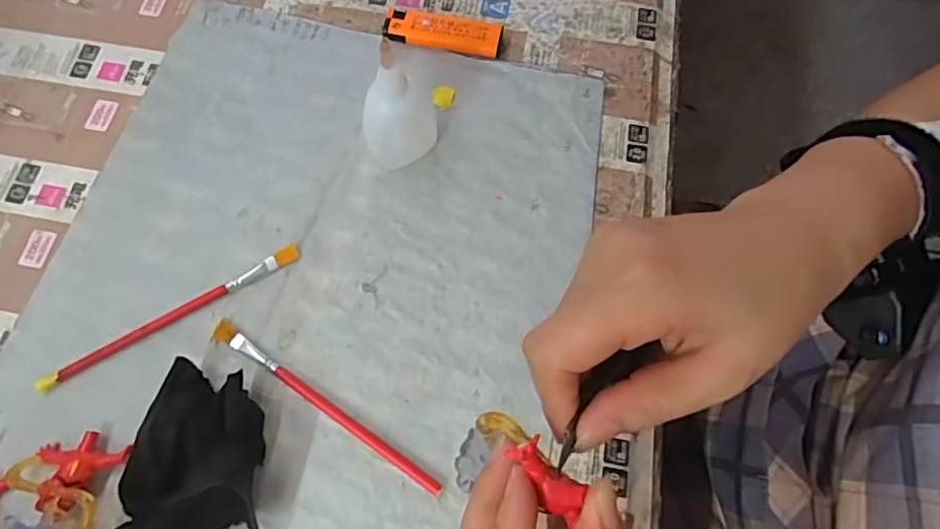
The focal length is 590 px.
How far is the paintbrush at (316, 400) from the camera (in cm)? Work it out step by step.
Edges: (215, 326), (443, 488)
Actual size across the view ≈ 15.0 cm
Apparent size = √((443 - 215)² + (488 - 326)²) = 280 px
Depth = focal length · actual size / apparent size = 590 · 15.0 / 280 = 31.6 cm
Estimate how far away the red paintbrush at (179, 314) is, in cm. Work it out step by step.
Edges: (34, 388), (299, 249)
Actual size across the view ≈ 17.1 cm
Apparent size = √((299 - 34)² + (388 - 249)²) = 299 px
Depth = focal length · actual size / apparent size = 590 · 17.1 / 299 = 33.7 cm
